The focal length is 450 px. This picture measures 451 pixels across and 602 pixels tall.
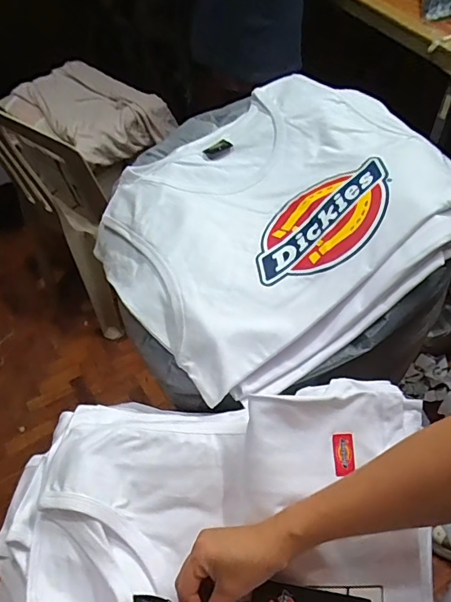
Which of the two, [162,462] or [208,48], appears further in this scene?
[208,48]

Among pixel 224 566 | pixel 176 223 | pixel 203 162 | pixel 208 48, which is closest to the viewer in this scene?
pixel 224 566

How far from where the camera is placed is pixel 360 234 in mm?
553

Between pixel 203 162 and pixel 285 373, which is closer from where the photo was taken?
pixel 285 373

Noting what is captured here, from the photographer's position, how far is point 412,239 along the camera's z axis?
0.53 metres

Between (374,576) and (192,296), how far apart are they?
349 mm

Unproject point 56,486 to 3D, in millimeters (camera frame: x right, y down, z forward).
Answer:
(-156, 172, 412)

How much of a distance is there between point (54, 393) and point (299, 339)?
1.09 meters

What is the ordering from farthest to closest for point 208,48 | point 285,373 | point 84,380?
point 84,380 → point 208,48 → point 285,373

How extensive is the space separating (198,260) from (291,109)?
309mm

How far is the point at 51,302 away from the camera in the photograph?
161.2 cm

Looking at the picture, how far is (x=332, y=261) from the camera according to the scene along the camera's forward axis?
552 mm

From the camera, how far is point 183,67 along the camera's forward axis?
4.951 ft

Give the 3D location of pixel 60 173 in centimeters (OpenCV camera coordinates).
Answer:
(-42.9, -32.9, 125.5)

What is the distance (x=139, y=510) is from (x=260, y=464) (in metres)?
0.13

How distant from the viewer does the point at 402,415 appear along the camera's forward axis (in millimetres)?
444

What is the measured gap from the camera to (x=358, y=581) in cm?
38.5

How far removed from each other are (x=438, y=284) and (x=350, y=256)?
0.13 metres

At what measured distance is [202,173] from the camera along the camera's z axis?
680 mm

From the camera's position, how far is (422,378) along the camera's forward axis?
4.265 ft

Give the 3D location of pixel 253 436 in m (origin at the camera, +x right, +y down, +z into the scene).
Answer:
(0.027, 0.128, 0.413)

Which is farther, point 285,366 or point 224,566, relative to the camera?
point 285,366

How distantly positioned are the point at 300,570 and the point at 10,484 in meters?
1.05
